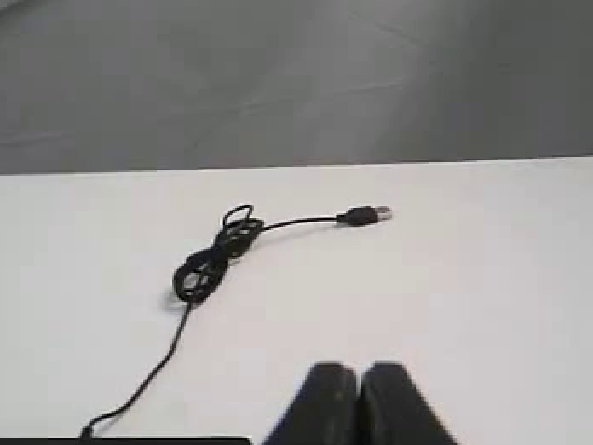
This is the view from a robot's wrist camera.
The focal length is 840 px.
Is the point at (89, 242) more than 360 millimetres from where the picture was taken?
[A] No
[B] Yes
[B] Yes
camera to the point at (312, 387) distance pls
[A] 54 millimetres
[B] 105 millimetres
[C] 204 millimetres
[B] 105 millimetres
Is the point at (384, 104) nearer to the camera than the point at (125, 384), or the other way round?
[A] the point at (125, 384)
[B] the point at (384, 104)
[A] the point at (125, 384)
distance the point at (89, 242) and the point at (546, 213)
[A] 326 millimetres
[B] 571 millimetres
[A] 326 millimetres
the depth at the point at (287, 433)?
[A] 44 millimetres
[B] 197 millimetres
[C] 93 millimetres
[C] 93 millimetres
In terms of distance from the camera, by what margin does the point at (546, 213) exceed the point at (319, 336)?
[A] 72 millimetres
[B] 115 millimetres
[B] 115 millimetres
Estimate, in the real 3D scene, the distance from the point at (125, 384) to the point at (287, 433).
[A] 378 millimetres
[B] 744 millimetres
[A] 378 millimetres
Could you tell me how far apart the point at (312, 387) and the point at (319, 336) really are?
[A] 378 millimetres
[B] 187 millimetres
[A] 378 millimetres
